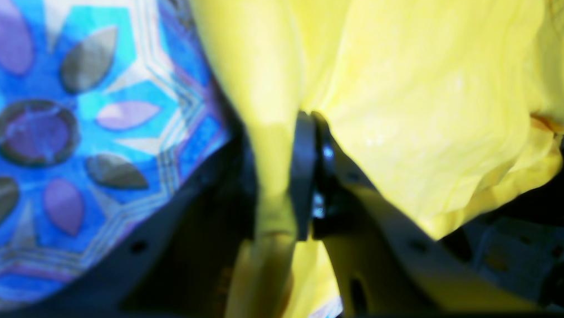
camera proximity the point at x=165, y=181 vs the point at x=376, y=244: The point at x=376, y=244
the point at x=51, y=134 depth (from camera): 8.0 cm
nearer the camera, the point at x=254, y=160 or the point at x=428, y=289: The point at x=428, y=289
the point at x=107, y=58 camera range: 8.2 cm
